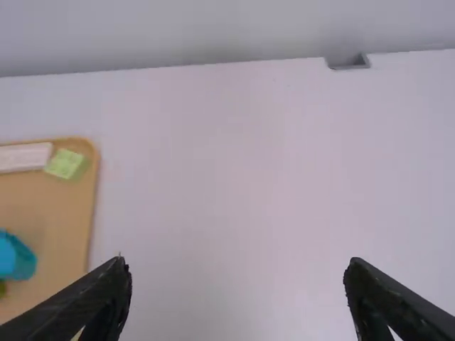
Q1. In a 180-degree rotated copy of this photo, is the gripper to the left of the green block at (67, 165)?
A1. yes

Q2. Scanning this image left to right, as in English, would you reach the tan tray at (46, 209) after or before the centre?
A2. before

